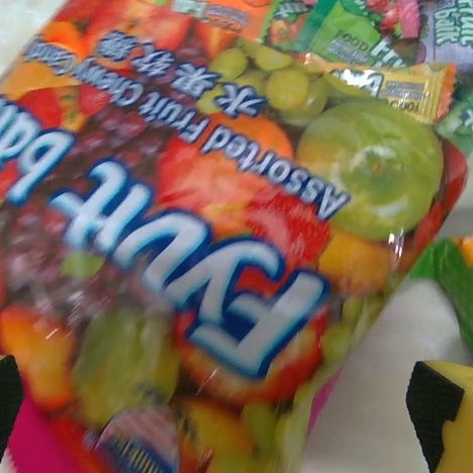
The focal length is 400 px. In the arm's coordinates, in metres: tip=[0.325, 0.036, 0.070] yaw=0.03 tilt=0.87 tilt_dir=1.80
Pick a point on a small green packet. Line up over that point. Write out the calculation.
Small green packet: pixel (337, 32)
Going straight down, the gripper lands at: (224, 381)
Gap right in the image ≈ 0.040 m
Gap up in the image ≈ 0.111 m
Image right, in the arm's axes = (cos(yaw), sin(yaw)) = (cos(0.03), sin(0.03)) = (1.000, 0.030)
Image up, in the arm's axes = (-sin(yaw), cos(yaw)) = (-0.030, 1.000)
Move = gap right · image right + gap up · image up = 0.040 · (1.000, 0.030) + 0.111 · (-0.030, 1.000) = (0.037, 0.112) m
New position = tip + move = (0.325, 0.036) + (0.037, 0.112) = (0.362, 0.148) m
Distance to move = √(0.037² + 0.112²) = 0.118 m
Lined up before the move (within 0.02 m)? 0.118 ≥ 0.02, so no
